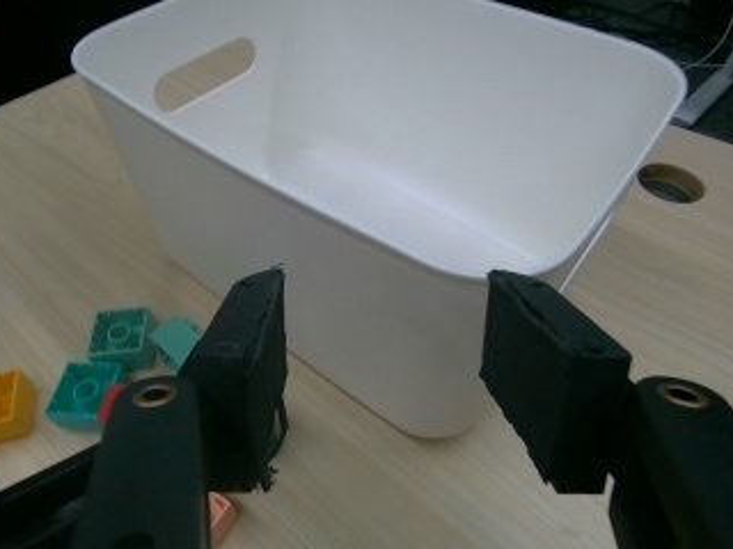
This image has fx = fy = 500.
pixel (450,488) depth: 0.250 m
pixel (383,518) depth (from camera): 0.240 m
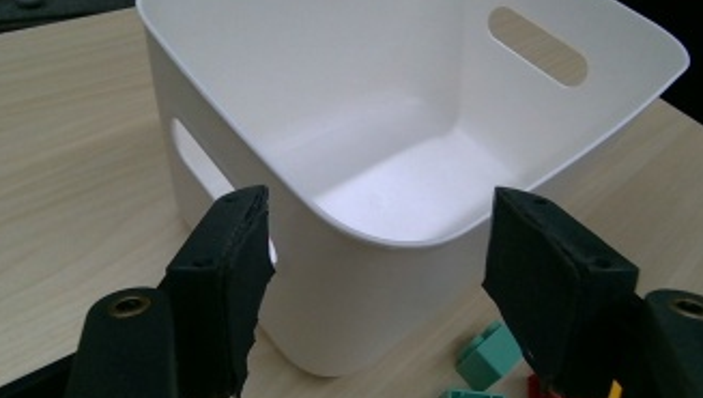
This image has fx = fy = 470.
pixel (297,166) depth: 0.341 m
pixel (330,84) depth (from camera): 0.348 m
